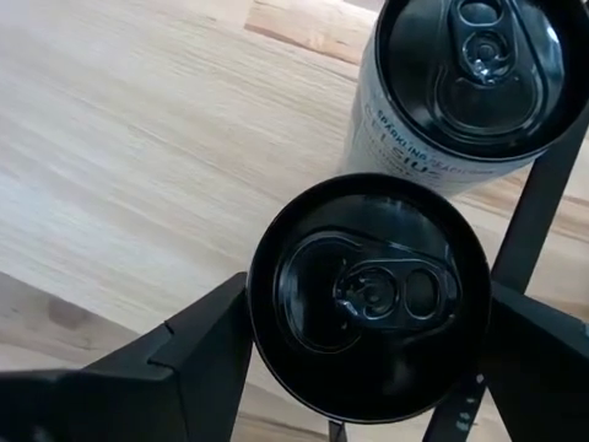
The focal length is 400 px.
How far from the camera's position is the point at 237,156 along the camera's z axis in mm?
254

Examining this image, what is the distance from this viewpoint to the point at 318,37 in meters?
0.30

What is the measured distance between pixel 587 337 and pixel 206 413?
0.07 m

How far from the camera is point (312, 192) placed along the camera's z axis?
0.09 meters

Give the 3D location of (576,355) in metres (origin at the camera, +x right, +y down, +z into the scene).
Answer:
(0.046, 0.022, 0.060)

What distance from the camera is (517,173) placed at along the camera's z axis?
286 millimetres

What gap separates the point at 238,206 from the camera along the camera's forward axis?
0.824 ft

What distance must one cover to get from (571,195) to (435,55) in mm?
257

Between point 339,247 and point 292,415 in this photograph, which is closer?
point 339,247

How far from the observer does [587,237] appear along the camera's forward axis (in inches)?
11.02

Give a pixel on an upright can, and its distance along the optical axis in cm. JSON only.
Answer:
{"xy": [358, 292], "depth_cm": 8.9}

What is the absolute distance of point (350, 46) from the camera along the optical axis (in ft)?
0.99

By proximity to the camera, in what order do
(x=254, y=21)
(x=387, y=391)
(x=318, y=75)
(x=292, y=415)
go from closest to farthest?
(x=387, y=391) → (x=318, y=75) → (x=292, y=415) → (x=254, y=21)

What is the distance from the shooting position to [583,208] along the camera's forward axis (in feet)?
0.92

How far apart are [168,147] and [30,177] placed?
0.286 feet

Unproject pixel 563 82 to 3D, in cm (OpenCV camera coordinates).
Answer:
(6.8, -3.5, 9.3)

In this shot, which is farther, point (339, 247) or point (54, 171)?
point (54, 171)

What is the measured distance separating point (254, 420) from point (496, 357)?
241 mm
